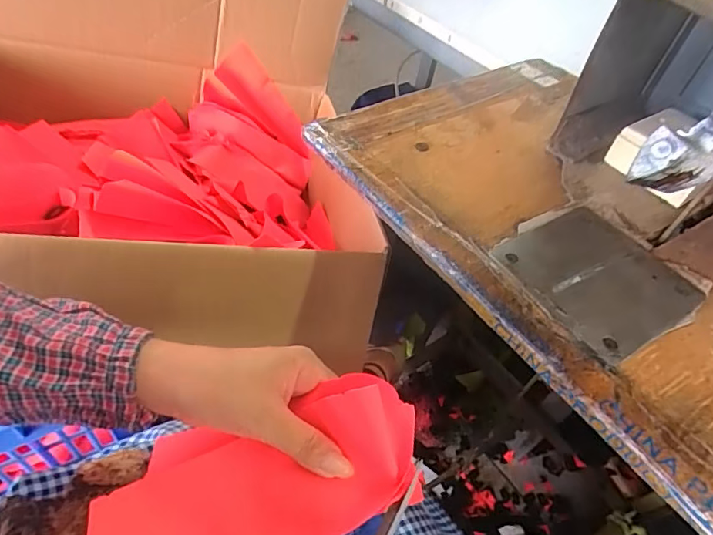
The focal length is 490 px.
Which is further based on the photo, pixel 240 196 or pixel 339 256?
pixel 240 196

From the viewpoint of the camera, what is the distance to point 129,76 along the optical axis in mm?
697

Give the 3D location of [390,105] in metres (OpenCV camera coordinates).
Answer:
(0.038, -0.182, 0.551)

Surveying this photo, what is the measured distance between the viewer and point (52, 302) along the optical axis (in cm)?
33.3

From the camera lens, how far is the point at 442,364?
1.171m

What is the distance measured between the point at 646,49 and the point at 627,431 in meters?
0.390

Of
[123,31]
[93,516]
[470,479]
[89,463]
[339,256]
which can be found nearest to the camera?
[93,516]

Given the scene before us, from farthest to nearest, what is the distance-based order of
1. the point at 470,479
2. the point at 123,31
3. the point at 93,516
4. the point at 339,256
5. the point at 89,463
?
the point at 470,479 > the point at 123,31 > the point at 339,256 > the point at 89,463 > the point at 93,516

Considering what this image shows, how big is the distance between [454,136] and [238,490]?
403 mm

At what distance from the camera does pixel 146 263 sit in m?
0.438

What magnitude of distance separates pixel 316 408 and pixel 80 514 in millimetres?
216

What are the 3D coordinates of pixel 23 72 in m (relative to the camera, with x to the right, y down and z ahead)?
(-0.470, -0.276, 0.657)

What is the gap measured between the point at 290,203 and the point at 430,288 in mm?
307

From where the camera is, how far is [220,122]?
73.6cm

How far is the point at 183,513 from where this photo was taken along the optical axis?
293mm

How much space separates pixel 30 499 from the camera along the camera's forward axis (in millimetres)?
336

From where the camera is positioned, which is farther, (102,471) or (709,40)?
(709,40)

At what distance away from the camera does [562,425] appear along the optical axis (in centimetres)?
96.2

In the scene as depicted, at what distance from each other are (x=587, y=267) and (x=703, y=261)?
0.112 metres

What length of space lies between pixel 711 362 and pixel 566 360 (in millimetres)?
110

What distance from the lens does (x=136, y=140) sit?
691 mm

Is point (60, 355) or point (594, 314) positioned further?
point (594, 314)

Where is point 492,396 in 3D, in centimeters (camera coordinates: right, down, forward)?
(29.6, 28.1, 109.7)
